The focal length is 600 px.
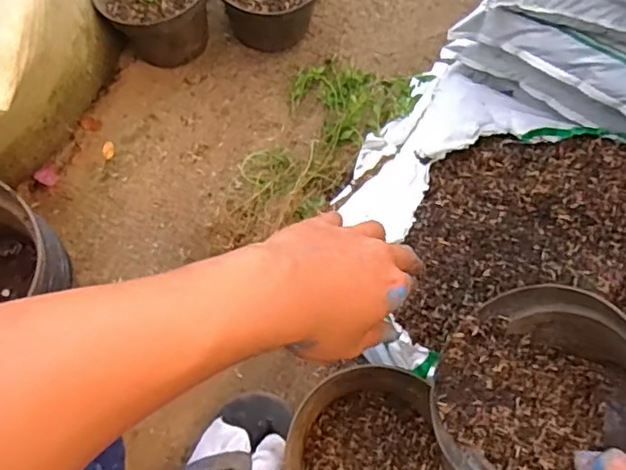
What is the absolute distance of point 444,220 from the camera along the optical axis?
65.0 cm

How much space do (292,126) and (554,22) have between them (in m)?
0.333

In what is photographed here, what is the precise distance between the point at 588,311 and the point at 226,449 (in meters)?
0.374

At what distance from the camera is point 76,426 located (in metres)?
0.242

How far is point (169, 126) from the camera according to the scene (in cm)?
78.2

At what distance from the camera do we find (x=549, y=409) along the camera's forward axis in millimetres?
487

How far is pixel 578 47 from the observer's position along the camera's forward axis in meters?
0.619

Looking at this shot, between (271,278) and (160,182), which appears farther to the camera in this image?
(160,182)

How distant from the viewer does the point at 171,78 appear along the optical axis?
0.804 m

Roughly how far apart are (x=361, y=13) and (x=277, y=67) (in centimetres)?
14.8

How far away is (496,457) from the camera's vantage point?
0.470 m

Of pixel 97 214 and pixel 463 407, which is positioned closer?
pixel 463 407

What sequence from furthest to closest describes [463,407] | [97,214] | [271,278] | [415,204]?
1. [97,214]
2. [415,204]
3. [463,407]
4. [271,278]

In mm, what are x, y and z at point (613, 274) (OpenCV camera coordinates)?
(287, 37, 582)

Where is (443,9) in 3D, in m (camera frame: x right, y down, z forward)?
(0.186, -0.321, 0.847)

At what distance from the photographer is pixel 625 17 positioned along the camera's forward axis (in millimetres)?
560

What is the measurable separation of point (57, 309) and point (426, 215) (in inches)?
18.39

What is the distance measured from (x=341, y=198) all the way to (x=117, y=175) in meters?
0.289

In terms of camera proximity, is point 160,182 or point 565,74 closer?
point 565,74

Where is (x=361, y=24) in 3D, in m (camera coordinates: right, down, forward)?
(0.068, -0.296, 0.839)

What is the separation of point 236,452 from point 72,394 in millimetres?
401

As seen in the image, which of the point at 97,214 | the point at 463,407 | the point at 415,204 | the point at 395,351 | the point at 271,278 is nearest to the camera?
the point at 271,278

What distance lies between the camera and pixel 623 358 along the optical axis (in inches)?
18.78
